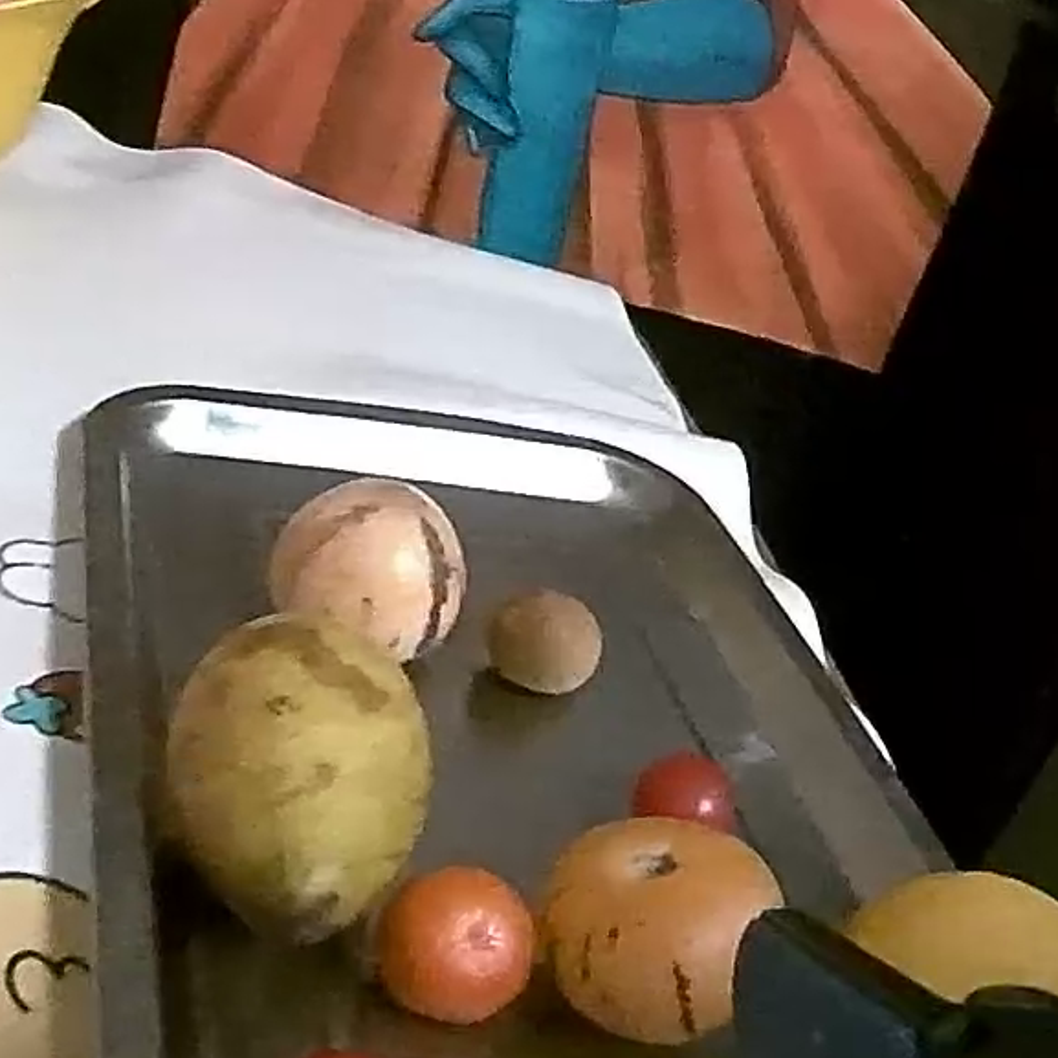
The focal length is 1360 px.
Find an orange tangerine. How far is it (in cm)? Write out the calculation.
Position in the image: (455, 943)
Endpoints: (374, 946), (536, 946)
Apparent span = 536 - 374 = 162 px
Actual span ≈ 3.0 cm
Distance from the camera = focal length * actual span / apparent span = 1360 * 3.0 / 162 = 25.2 cm
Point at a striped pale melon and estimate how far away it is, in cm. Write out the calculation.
Position in the image: (365, 565)
Endpoints: (286, 522), (461, 599)
Apparent span = sqrt((461 - 286)^2 + (599 - 522)^2) = 191 px
Actual span ≈ 4.6 cm
Distance from the camera = focal length * actual span / apparent span = 1360 * 4.6 / 191 = 32.8 cm
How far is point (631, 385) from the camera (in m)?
0.58
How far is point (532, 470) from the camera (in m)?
0.45
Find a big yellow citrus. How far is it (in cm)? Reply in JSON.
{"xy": [991, 943], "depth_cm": 22.5}
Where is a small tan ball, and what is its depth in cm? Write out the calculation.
Position in the image: (543, 640)
Endpoints: (486, 644), (602, 644)
Apparent span = 602 - 486 = 116 px
Actual span ≈ 3.0 cm
Distance from the camera = focal length * actual span / apparent span = 1360 * 3.0 / 116 = 35.2 cm
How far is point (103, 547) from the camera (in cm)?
34.0
